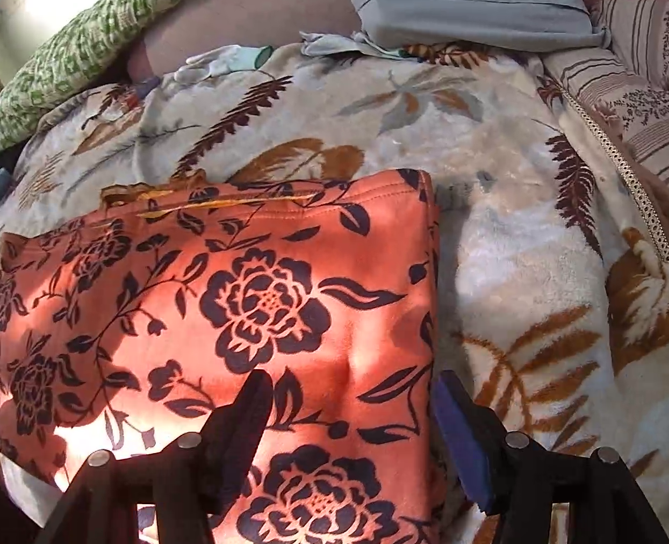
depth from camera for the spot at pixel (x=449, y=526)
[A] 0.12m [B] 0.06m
[A] 0.12m
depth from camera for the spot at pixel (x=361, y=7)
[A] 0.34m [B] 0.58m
[A] 0.34m
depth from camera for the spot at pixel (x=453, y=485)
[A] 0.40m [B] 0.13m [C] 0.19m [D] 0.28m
[B] 0.13m
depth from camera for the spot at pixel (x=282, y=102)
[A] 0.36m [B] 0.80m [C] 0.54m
[A] 0.36m
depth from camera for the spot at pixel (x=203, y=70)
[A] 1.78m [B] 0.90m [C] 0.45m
[C] 0.45m
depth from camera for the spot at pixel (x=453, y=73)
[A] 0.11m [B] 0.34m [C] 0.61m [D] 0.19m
[B] 0.34m
